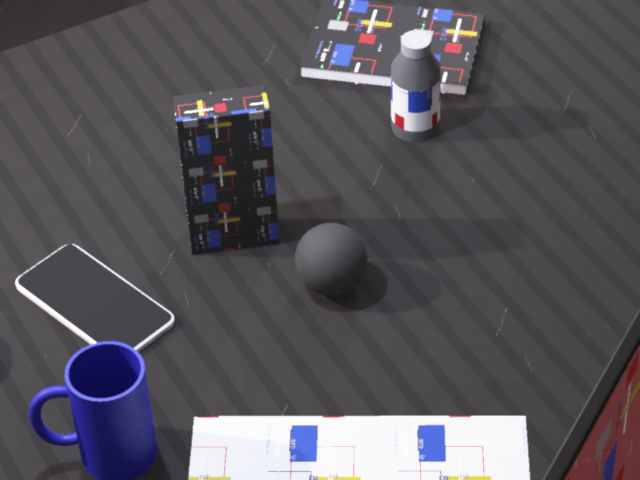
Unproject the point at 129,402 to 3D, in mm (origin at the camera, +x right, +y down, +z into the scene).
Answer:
(-160, 136, 1513)

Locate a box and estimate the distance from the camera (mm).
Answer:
[227,169], 1702 mm

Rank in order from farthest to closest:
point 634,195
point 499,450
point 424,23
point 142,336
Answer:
point 424,23, point 634,195, point 142,336, point 499,450

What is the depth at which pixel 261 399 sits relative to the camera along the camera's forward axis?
1638 millimetres

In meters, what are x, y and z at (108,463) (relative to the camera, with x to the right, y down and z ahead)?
(-0.183, 0.193, 1.557)

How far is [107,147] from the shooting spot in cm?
189.4

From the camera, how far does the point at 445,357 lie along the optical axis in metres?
1.666

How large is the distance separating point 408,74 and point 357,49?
158 mm

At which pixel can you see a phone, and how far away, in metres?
[94, 300], 1.723 metres

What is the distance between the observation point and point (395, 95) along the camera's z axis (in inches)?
72.94

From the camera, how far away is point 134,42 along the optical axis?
202.0cm

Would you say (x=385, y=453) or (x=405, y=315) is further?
(x=405, y=315)

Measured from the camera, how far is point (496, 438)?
5.233 ft

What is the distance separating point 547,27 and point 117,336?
0.640 m

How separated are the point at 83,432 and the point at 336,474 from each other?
0.223 m

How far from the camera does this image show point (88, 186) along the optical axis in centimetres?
185.1

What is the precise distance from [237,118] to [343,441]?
313 millimetres

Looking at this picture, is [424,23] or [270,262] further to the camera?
[424,23]

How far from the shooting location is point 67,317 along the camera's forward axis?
1.708m
